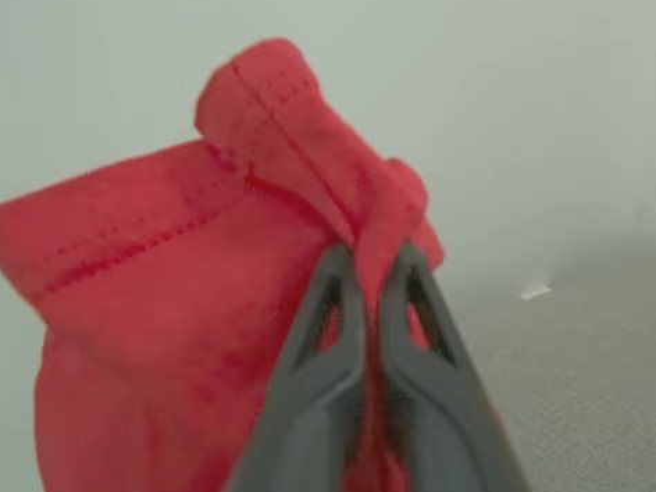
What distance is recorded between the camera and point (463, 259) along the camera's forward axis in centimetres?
101.4

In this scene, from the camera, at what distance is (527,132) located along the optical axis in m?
0.990

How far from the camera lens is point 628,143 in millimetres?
1158

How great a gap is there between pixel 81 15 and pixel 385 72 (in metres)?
0.356

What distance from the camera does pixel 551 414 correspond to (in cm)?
61.2

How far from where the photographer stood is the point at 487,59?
88.3 cm

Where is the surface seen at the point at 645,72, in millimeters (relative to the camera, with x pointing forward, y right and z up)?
(1103, 536, 292)

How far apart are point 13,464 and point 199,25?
486mm

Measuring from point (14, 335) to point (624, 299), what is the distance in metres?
0.672

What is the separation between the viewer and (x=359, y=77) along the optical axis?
2.557 ft

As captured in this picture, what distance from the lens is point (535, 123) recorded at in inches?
39.13

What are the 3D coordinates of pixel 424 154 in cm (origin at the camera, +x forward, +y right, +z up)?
(87.2, 12.7, 11.9)

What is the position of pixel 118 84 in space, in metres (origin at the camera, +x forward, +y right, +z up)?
(0.623, -0.192, 0.150)

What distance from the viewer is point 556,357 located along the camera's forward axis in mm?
691

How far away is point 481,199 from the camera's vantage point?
0.990 meters

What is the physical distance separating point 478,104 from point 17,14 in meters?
0.582

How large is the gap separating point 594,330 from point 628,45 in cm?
55.3

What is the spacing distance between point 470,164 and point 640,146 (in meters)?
0.434
